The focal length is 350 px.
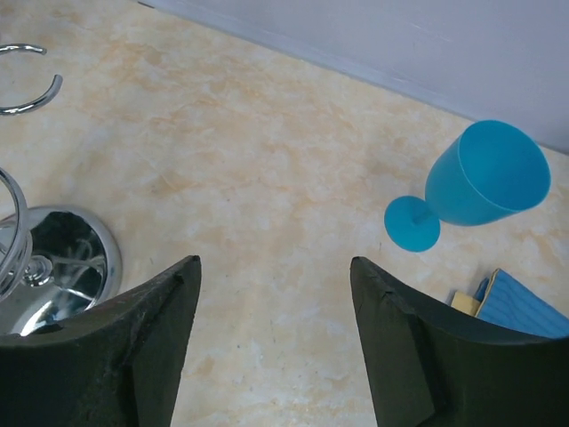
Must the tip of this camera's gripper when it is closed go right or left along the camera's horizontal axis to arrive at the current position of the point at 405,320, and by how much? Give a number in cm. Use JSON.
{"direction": "right", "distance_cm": 3.4}

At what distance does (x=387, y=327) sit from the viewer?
9.9cm

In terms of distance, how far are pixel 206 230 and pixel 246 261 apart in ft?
0.19

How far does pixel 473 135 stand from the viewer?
31.3 cm

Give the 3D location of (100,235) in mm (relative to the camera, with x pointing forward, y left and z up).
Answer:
(365, 193, -20)

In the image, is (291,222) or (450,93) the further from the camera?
(450,93)

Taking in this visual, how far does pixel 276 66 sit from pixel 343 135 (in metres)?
0.14

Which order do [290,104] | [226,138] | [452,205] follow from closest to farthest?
[452,205], [226,138], [290,104]

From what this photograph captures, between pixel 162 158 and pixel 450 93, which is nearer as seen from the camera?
pixel 162 158

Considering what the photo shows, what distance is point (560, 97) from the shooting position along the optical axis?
462 mm

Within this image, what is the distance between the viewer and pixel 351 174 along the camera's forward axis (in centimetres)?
45.2

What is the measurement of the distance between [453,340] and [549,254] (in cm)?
50.5

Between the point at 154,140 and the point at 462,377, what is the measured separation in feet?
1.42

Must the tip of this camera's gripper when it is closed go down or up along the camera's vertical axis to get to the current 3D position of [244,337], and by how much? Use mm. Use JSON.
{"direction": "down", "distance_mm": 108}

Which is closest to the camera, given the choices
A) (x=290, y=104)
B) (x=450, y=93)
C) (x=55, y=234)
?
(x=55, y=234)

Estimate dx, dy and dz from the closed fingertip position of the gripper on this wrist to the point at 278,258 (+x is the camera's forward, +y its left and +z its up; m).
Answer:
(0.253, 0.003, -0.028)

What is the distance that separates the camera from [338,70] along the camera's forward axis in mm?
512

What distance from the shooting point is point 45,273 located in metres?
0.34

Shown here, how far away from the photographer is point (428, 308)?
0.09 metres

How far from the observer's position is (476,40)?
0.43 metres

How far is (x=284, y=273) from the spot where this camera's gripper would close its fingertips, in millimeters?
252

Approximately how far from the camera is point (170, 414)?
109 millimetres

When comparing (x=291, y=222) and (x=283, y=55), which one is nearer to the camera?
(x=291, y=222)

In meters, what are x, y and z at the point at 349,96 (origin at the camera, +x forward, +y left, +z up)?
(0.494, -0.093, 0.170)

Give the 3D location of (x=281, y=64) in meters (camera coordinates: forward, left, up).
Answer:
(0.497, 0.004, 0.217)

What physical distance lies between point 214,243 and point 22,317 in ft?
0.64

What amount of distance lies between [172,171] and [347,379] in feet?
1.01
